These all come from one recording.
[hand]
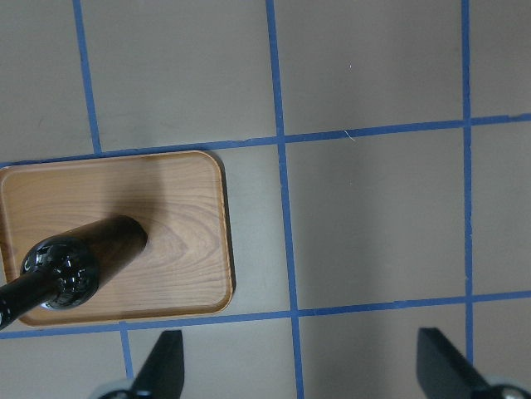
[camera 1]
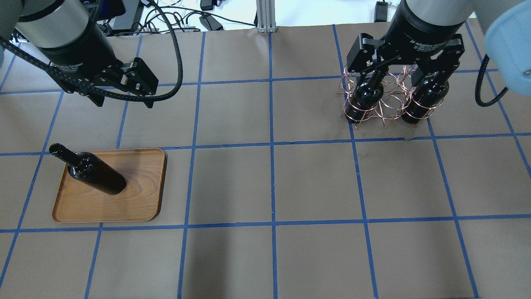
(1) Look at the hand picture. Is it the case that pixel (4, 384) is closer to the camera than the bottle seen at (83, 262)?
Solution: No
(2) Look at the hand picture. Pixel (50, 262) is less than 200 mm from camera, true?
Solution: No
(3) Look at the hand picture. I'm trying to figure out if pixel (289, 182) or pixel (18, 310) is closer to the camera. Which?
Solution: Pixel (18, 310)
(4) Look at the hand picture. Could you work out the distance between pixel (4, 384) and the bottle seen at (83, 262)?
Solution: 348 mm
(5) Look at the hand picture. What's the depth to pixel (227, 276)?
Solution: 524 mm
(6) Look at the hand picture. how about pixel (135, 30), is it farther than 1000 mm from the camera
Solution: No
